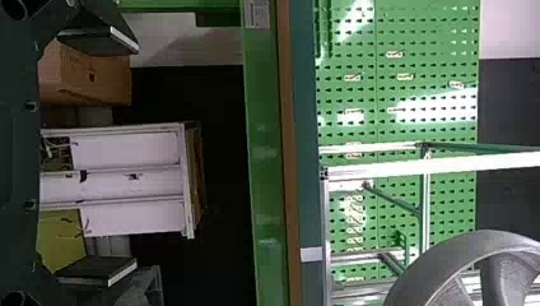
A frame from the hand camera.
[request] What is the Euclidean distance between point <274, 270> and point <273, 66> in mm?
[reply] 362 mm
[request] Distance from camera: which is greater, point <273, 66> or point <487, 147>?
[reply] point <487, 147>
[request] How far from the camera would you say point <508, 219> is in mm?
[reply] 1441 mm
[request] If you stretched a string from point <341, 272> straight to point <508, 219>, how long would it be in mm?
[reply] 954 mm
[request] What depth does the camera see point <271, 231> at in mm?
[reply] 493 mm
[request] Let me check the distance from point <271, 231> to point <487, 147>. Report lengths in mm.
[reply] 503 mm
